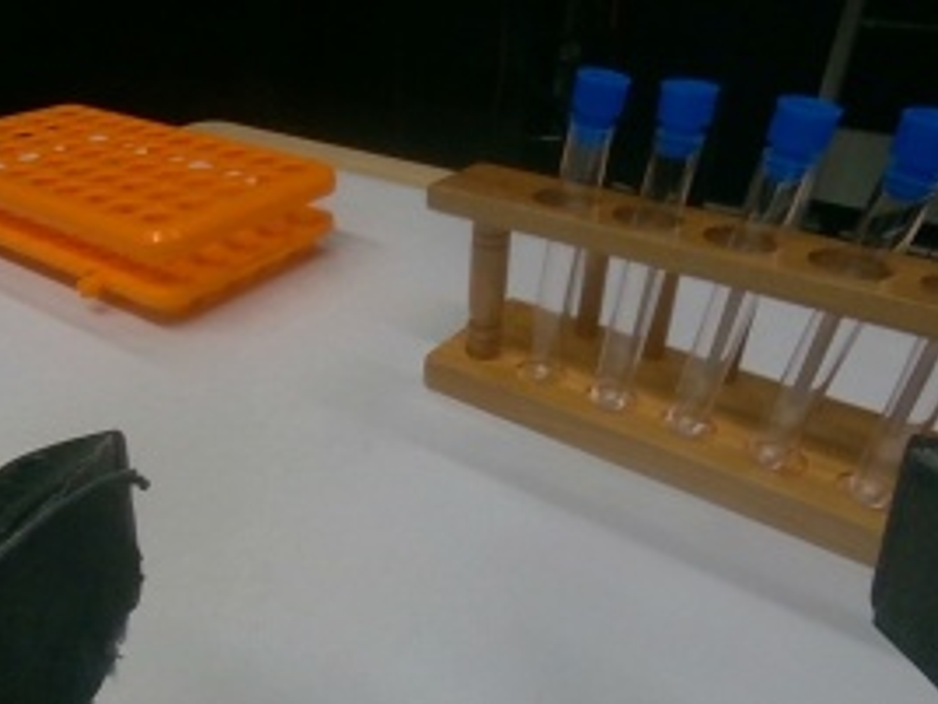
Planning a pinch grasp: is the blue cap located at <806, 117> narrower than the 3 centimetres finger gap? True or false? true
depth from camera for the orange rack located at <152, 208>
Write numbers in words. thirty-five centimetres
